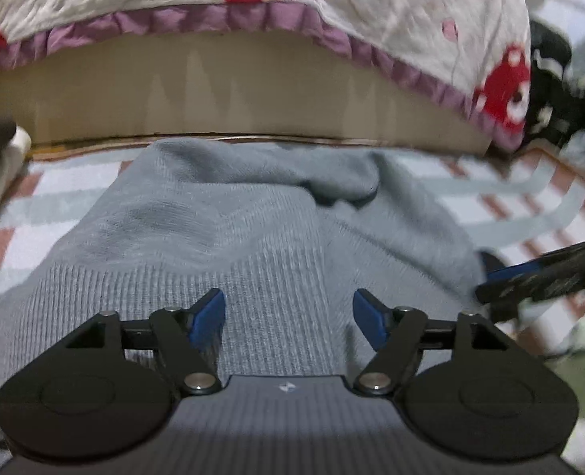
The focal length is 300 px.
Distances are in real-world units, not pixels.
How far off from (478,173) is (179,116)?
66.1cm

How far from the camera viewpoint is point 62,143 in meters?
0.40

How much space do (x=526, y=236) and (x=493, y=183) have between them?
0.20 m

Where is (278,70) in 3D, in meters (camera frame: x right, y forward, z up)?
(-0.022, 0.435, 0.275)

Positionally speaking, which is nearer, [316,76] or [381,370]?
[381,370]

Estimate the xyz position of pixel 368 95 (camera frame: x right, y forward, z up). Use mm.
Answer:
(144, 503, 266)

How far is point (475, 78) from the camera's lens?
0.47 m

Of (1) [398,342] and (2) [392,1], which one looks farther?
(2) [392,1]

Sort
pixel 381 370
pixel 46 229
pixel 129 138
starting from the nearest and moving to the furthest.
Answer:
pixel 381 370 → pixel 46 229 → pixel 129 138

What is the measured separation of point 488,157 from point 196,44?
77.5 centimetres

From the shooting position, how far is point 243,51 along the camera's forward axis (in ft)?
1.30

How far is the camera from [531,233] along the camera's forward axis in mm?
456

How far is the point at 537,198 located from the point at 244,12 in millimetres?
825

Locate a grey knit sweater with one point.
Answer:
[242,226]

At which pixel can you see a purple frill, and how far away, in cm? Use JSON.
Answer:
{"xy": [389, 63], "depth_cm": 44.9}

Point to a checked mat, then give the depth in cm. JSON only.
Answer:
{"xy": [522, 194], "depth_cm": 59.5}

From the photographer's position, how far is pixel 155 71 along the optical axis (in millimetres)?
379

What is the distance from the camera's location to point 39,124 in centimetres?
35.4

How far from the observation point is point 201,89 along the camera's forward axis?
424 mm

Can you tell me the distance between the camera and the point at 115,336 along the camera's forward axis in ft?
0.26
